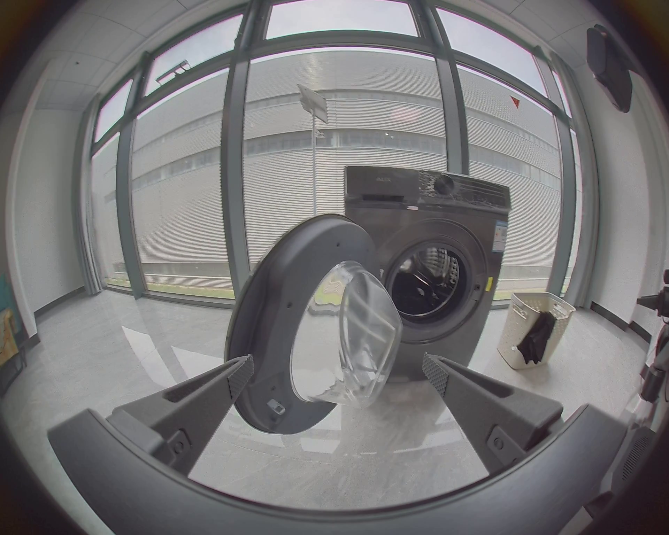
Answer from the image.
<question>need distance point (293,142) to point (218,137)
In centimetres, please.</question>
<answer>Approx. 54.0 cm.</answer>
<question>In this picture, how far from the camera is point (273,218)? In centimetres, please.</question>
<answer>Approx. 118.1 cm.</answer>
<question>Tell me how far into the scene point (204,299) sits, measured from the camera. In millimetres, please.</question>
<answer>Approx. 1361 mm.</answer>
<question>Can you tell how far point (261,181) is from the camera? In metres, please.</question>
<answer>Approx. 1.116 m.</answer>
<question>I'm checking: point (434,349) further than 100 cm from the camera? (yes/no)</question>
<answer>No.</answer>
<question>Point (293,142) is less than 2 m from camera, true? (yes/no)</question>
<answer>Yes.</answer>
